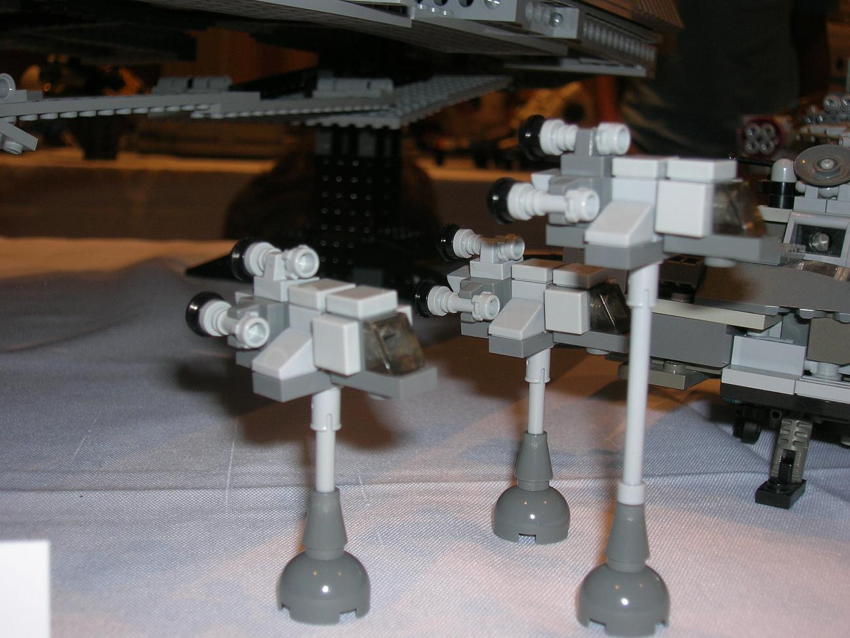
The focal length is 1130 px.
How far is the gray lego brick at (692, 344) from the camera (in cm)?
25.4
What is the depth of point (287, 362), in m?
0.18
